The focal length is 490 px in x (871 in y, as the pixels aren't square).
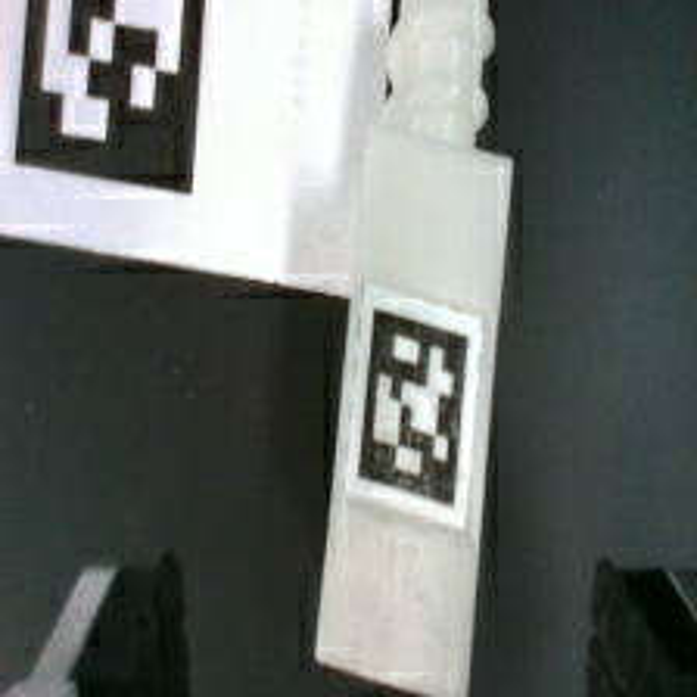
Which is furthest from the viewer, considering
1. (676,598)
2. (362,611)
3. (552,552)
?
(552,552)

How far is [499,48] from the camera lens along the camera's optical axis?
132mm

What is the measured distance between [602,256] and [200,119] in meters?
0.108

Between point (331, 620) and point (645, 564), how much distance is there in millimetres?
86

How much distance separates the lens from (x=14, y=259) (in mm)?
130

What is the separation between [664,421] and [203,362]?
122 millimetres

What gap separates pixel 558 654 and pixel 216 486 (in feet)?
0.304

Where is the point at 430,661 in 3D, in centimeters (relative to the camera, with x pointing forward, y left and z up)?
(9.9, -1.6, -3.6)

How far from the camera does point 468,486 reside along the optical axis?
3.95 inches

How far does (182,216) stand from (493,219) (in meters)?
0.080

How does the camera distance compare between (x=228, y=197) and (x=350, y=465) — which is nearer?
(x=350, y=465)

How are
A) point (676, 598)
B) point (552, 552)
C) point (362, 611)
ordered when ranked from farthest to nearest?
1. point (552, 552)
2. point (362, 611)
3. point (676, 598)

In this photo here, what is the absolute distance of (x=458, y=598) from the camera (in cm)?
9.9

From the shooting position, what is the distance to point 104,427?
0.129 metres

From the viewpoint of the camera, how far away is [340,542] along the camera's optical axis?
0.100 m

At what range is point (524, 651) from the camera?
12.8cm

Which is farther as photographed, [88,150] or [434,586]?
[88,150]

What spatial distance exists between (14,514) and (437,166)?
11.9 centimetres

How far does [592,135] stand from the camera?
0.131m

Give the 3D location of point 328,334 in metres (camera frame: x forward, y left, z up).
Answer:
(0.130, 0.007, 0.001)

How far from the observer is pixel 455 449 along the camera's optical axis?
10.0 centimetres

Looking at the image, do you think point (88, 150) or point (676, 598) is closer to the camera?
point (676, 598)

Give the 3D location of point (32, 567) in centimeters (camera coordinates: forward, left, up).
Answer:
(12.8, 8.4, -3.3)
